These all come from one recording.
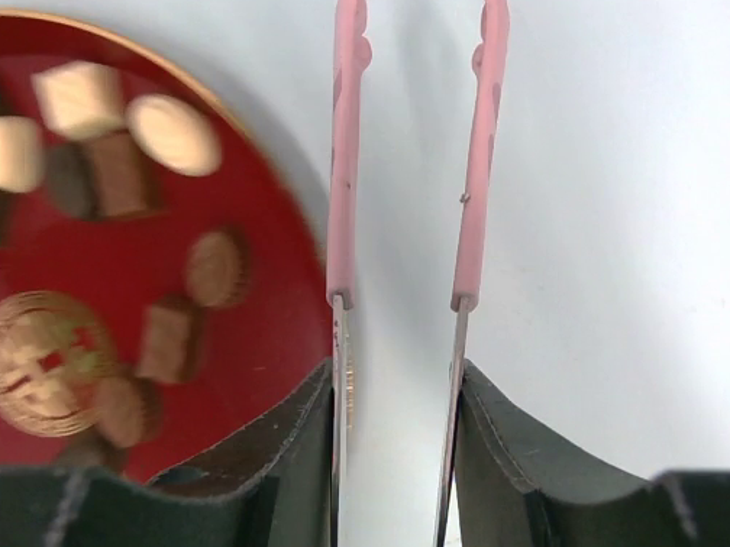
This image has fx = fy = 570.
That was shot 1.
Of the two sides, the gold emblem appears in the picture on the left.
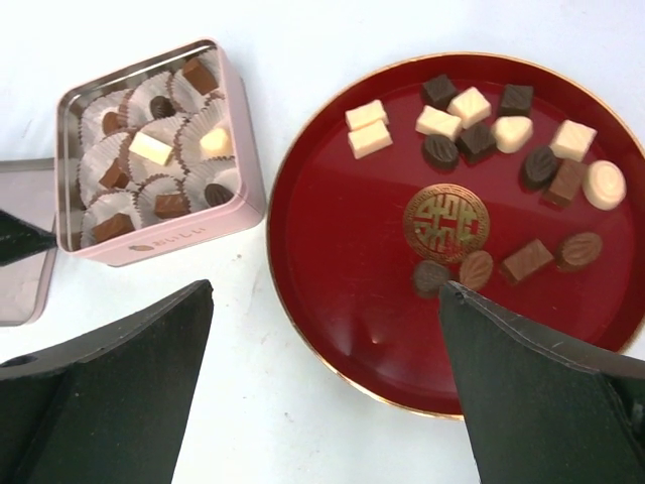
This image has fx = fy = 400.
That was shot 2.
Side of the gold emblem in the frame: right.
